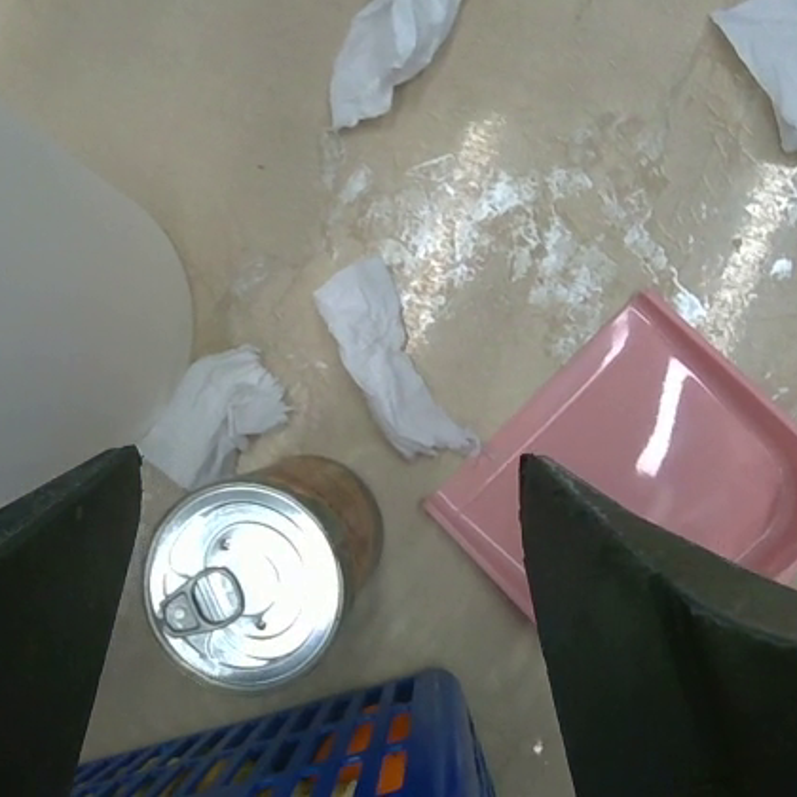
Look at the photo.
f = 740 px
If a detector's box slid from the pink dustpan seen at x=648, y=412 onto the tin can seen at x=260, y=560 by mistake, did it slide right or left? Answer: Left
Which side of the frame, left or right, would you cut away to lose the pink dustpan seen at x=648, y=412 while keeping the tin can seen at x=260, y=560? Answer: Right
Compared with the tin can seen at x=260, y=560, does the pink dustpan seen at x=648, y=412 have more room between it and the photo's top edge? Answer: No
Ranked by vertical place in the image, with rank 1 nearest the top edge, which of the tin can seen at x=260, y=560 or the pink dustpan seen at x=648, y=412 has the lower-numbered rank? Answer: The pink dustpan
